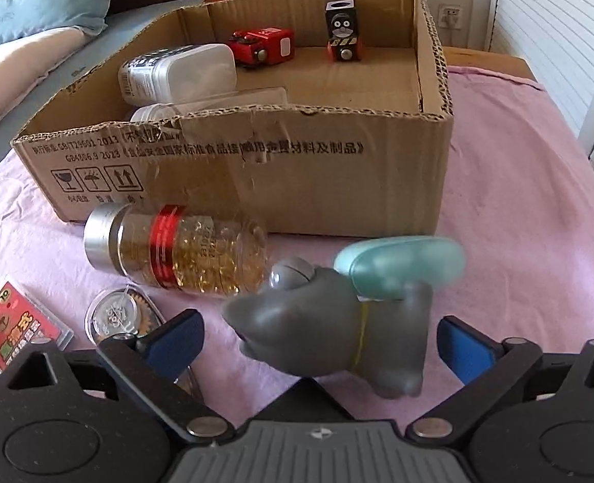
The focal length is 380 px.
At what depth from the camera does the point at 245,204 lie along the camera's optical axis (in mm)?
186

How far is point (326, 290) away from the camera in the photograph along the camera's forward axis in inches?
4.63

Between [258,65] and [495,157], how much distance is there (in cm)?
22.3

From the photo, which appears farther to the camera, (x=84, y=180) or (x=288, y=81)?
(x=288, y=81)

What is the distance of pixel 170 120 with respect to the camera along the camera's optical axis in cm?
15.6

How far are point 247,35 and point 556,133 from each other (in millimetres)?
275

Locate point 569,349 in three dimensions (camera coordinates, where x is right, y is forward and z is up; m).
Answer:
(0.127, 0.141, -0.053)

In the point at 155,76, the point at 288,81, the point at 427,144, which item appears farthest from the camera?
the point at 288,81

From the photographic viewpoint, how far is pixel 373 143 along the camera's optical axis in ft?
0.478

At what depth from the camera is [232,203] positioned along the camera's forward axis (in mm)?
187

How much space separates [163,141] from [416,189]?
116mm

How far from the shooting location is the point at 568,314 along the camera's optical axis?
5.99 inches

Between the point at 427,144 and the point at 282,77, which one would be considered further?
the point at 282,77

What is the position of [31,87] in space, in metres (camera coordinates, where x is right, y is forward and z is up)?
(-0.600, 0.649, 0.333)

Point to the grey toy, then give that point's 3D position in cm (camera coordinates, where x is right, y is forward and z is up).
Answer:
(329,327), at (1.0, 11.5, -2.6)

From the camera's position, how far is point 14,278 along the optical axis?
0.700ft

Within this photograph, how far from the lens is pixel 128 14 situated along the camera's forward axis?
88.8 cm

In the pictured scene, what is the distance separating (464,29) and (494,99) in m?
1.036
